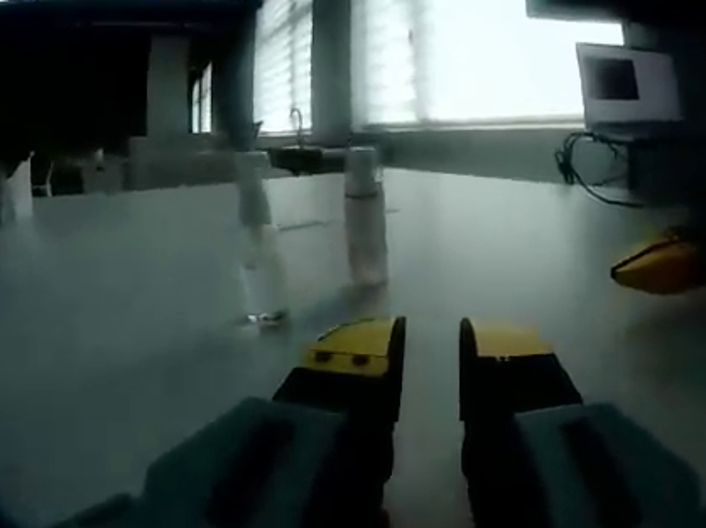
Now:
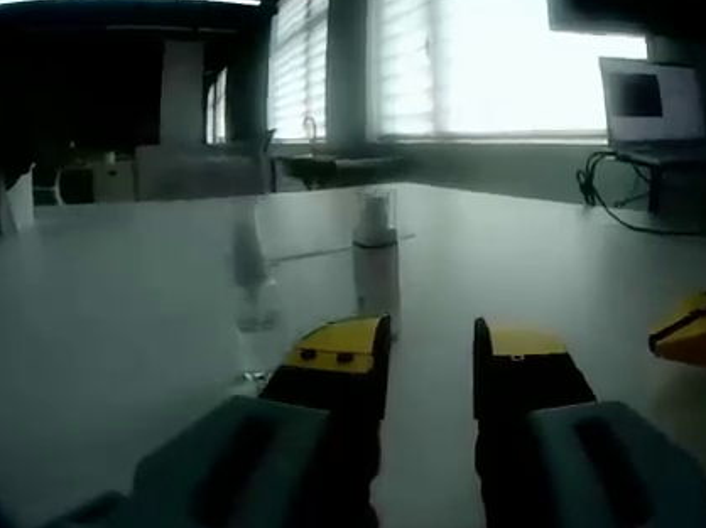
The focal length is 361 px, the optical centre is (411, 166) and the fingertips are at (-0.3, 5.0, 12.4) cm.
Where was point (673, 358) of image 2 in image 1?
[632, 285]
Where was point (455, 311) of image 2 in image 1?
[440, 288]
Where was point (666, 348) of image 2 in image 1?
[625, 275]
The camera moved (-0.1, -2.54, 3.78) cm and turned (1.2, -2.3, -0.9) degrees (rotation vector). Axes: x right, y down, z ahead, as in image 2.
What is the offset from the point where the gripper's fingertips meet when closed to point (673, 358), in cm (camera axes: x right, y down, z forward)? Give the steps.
Match in image 1: (632, 285)
Lens distortion: too large to triangulate
Depth ~ 13.7 cm
Right of the camera ~ 14.4 cm
Down from the camera ~ 10.6 cm
From the fingertips = (right, down, depth) - fingertips = (14.4, 10.6, 13.7) - (-0.3, 5.0, 12.4) = (14.7, 5.6, 1.3) cm
Between the fingers? no
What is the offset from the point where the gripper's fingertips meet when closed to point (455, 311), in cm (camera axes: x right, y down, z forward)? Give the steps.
Match in image 1: (440, 288)
Lens distortion: too large to triangulate
Depth ~ 31.7 cm
Right of the camera ~ 4.1 cm
Down from the camera ~ 13.6 cm
From the fingertips = (right, down, depth) - fingertips = (4.1, 13.6, 31.7) - (-0.3, 5.0, 12.4) = (4.4, 8.6, 19.3) cm
Between the fingers? no
